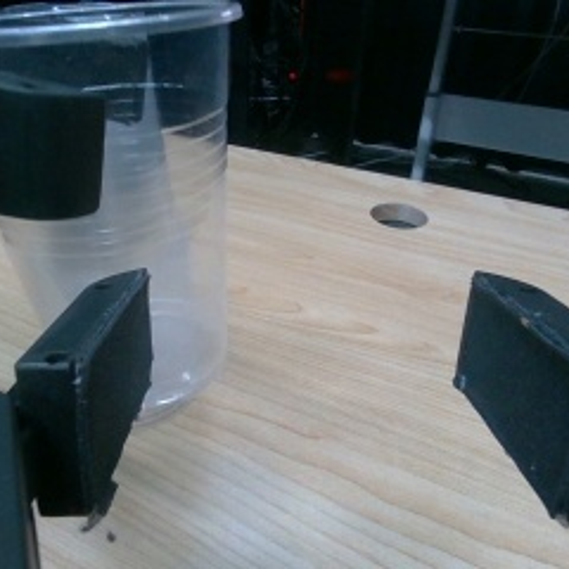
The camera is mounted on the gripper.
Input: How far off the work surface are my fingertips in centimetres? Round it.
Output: 14 cm
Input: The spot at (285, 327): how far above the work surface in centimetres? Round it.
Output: 0 cm
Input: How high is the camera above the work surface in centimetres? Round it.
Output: 21 cm
